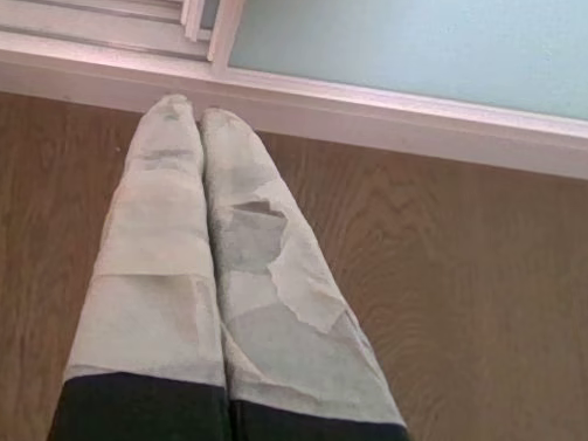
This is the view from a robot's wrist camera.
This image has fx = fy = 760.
How far is the point at (265, 48) from me, looking through this camera in mm? 650
Compute the depth of the point at (511, 231) in camera coordinates. Answer in mm. 791
When you look at this picture and think about how far things are from the camera, which would you say is nearer, the point at (340, 115) or the point at (23, 308)? point at (23, 308)
The point at (474, 100) is how far from the camera in mm? 723
Find the depth of the point at (76, 204). Answer in mm. 669
depth of the point at (26, 358)
Answer in mm. 607
Could you work out the distance between the point at (340, 115) and the point at (23, 308) in mm? 346
